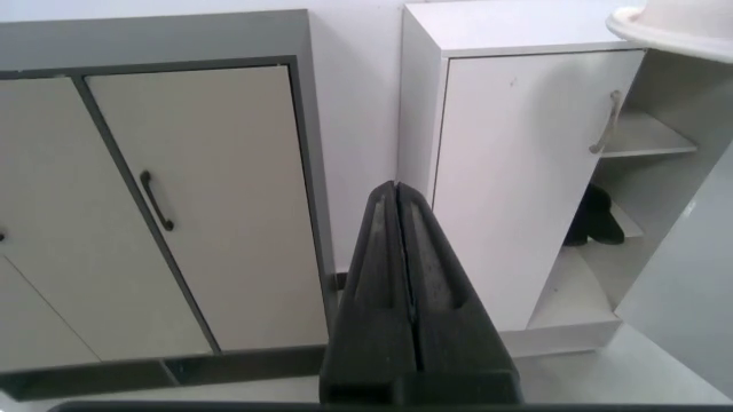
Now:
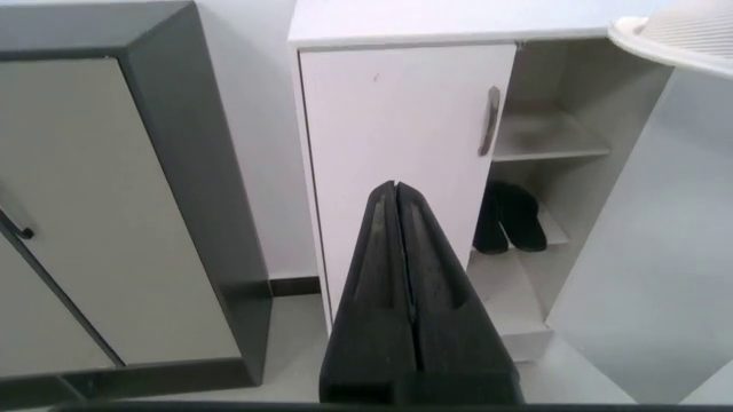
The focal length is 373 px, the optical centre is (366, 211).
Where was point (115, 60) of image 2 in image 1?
[285, 67]
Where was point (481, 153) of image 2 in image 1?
[593, 151]
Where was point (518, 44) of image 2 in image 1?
[645, 50]
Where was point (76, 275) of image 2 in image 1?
[200, 265]
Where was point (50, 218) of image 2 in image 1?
[192, 211]
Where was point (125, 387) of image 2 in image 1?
[212, 373]
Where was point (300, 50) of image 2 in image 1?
[450, 60]
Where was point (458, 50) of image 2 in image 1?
[590, 59]
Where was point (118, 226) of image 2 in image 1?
[249, 219]
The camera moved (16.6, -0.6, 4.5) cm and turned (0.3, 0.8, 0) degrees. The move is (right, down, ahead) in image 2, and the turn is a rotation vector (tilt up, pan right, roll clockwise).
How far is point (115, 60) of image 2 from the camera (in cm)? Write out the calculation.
In image 1: (285, 67)
Lens distortion: small
With the camera's turn undone = (285, 67) rotated by (-0.3, -0.8, 0) degrees = (280, 69)
Disparity in x = 280 - 115 = 165 px
Pixels from centre = 280 - 366 = -86 px
Depth = (focal length * move right - pixels from centre * move ahead) / disparity = (373 * 16.6 - (-86) * 4.5) / 165 = (6191.8 - (-387)) / 165 = 6578.8 / 165 = 39.9 cm
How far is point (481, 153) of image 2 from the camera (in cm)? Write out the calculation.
In image 1: (593, 151)
Lens distortion: small
With the camera's turn undone = (593, 151) rotated by (-0.3, -0.8, 0) degrees = (586, 153)
Disparity in x = 586 - 481 = 105 px
Pixels from centre = 586 - 366 = 220 px
Depth = (focal length * move right - pixels from centre * move ahead) / disparity = (373 * 16.6 - 220 * 4.5) / 105 = (6191.8 - 990) / 105 = 5201.8 / 105 = 49.5 cm
